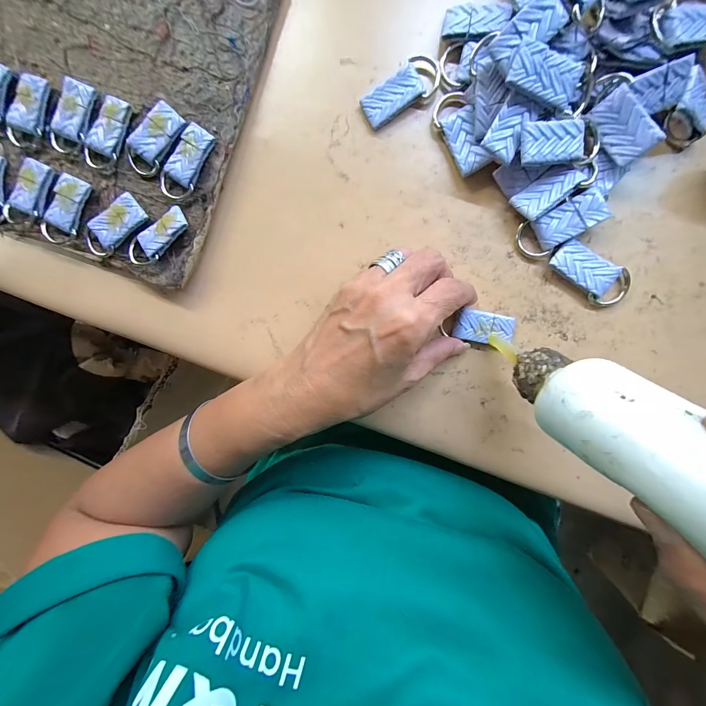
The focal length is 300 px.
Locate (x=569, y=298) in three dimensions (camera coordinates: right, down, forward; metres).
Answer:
(0.137, -0.034, 0.188)

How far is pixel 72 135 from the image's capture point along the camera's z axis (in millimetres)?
204

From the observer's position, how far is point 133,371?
571 mm

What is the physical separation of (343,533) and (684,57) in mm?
315

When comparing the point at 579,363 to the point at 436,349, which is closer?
the point at 579,363

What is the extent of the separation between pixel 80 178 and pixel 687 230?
0.40m

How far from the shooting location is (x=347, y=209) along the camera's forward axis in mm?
198

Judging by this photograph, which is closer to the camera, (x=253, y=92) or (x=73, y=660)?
(x=73, y=660)

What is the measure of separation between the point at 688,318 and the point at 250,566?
29.2cm

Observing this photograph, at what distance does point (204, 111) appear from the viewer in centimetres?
19.7

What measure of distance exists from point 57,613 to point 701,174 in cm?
41.1

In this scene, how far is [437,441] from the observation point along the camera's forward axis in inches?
8.09

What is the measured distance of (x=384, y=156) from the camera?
19.2cm

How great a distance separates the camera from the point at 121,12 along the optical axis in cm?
19.6

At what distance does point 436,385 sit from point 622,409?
3.90 inches

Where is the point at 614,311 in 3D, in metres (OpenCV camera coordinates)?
(0.164, -0.026, 0.187)

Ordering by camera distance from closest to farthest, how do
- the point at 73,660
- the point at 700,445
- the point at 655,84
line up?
the point at 700,445 < the point at 73,660 < the point at 655,84

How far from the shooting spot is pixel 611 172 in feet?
0.57

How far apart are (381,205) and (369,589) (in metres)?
0.22

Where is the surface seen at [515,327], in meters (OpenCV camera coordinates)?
(0.107, -0.016, 0.194)

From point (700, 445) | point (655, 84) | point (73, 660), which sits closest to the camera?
point (700, 445)

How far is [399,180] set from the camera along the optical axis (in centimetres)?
19.3
